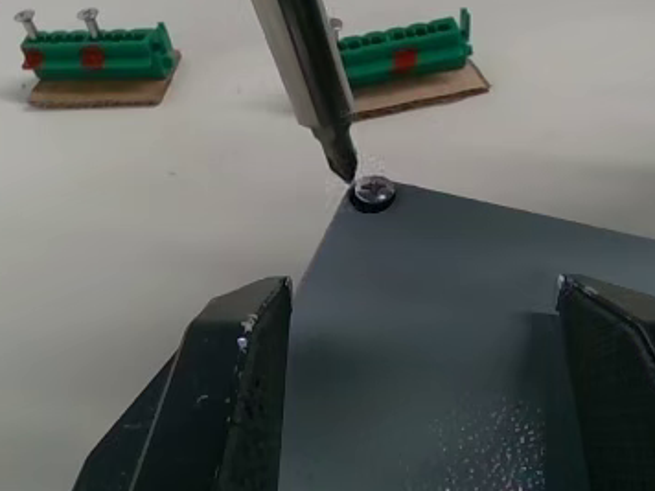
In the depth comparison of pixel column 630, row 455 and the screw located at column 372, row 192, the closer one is pixel column 630, row 455.
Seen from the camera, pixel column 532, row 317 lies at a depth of 99 mm.
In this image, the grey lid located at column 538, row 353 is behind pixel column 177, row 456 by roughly 34 mm.
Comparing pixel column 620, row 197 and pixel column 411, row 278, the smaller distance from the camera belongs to pixel column 411, row 278.
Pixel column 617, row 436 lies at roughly 77 mm from the camera.
